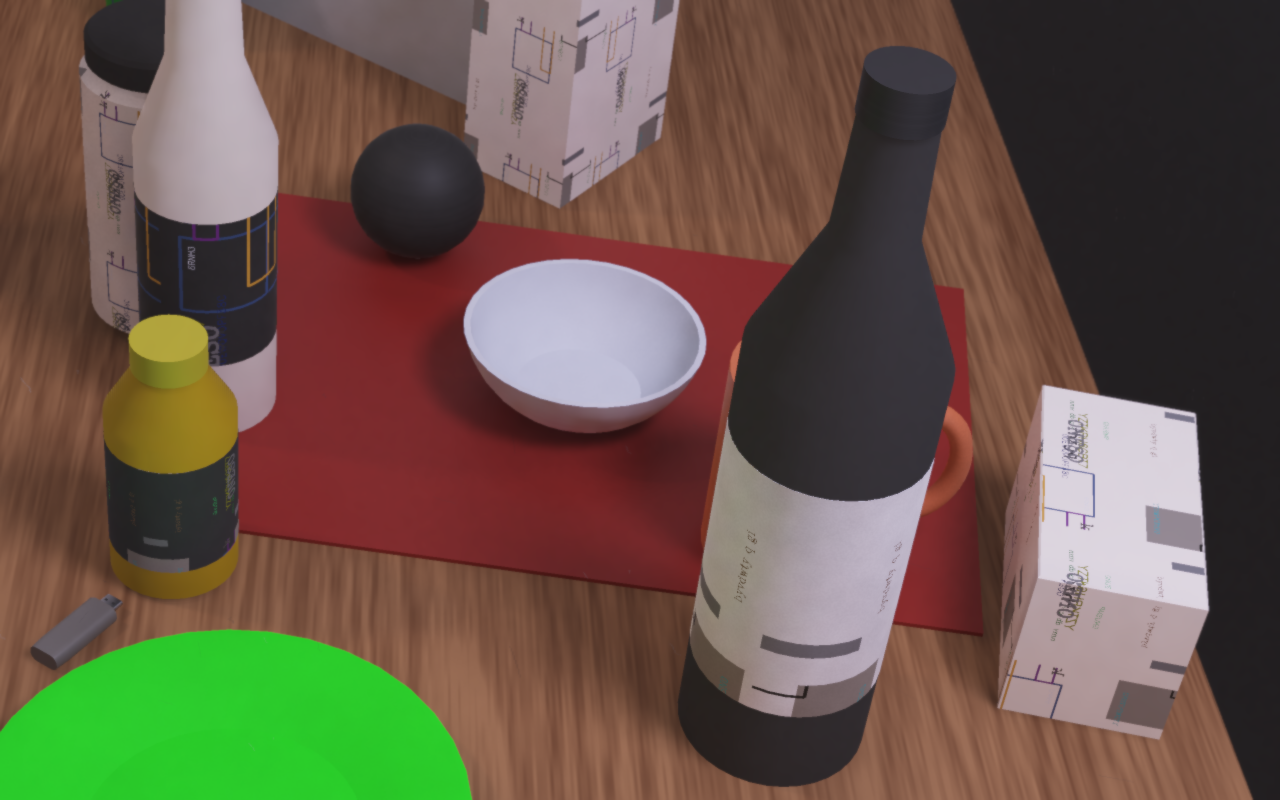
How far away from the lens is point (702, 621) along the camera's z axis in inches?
32.91

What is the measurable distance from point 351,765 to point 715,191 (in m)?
0.457

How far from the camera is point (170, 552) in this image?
0.880m

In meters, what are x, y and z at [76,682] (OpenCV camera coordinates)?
(-0.215, 0.108, 0.835)

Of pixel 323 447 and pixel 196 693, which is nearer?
pixel 196 693

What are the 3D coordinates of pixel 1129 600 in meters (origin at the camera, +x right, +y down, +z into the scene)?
(0.192, 0.078, 0.855)

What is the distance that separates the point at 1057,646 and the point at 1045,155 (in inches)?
43.84

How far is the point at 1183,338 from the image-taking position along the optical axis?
1588 millimetres

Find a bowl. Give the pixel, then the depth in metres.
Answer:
[583,343], 1.051 metres

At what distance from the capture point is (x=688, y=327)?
1.025 m

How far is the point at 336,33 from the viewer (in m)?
1.253

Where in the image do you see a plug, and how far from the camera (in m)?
(76,631), 0.868 m

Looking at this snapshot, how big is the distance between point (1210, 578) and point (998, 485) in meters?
0.562

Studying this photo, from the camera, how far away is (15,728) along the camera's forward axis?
81.3cm

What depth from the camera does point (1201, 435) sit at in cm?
154.8

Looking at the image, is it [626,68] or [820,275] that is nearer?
[820,275]

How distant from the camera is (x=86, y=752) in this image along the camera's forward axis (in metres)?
0.819

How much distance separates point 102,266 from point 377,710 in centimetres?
28.1

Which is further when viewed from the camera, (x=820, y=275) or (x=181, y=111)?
(x=181, y=111)
